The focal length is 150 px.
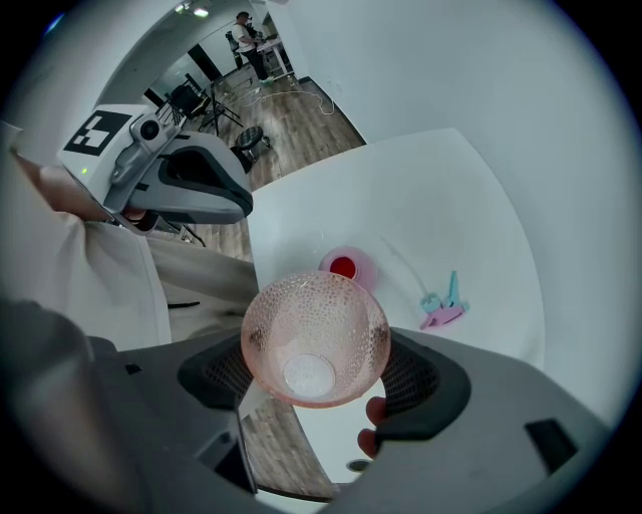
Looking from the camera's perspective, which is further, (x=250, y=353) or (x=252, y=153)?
(x=252, y=153)

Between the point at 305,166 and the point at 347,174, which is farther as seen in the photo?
the point at 305,166

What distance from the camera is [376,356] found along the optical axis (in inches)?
2.57

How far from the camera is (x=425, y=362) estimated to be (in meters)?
0.044

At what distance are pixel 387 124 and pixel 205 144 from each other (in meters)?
0.963

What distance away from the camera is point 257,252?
326 mm

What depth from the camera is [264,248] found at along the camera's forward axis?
323 millimetres

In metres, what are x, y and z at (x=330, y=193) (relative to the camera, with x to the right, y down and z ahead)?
(0.024, -0.131, 0.306)

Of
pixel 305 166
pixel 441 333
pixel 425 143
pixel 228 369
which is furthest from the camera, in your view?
pixel 305 166

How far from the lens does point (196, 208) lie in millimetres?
81

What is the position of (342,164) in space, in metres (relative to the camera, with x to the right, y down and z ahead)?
(0.054, -0.208, 0.313)

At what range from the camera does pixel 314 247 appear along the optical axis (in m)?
0.291

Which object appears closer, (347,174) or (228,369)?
(228,369)

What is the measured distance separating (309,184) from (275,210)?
9.8 centimetres

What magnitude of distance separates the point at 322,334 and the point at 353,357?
0.066 ft

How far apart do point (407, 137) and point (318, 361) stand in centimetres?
46.5

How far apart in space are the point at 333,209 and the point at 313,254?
100 mm

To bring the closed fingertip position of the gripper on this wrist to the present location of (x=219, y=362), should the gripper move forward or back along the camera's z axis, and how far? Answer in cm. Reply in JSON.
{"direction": "back", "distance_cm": 5.8}

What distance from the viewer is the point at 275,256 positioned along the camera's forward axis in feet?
1.020

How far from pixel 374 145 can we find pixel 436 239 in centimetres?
25.7

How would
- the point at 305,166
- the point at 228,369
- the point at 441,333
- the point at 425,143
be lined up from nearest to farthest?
1. the point at 228,369
2. the point at 441,333
3. the point at 425,143
4. the point at 305,166

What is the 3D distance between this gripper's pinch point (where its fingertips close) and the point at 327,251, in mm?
188

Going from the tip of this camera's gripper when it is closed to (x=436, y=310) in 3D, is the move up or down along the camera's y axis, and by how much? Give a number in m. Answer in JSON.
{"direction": "down", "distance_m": 0.035}

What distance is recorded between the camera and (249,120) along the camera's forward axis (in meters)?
1.861

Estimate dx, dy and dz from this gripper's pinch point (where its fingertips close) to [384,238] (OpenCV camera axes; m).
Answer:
(0.125, -0.084, 0.153)

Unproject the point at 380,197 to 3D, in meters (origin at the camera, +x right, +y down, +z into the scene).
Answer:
(0.122, -0.115, 0.277)

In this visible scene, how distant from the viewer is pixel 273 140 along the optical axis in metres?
1.578
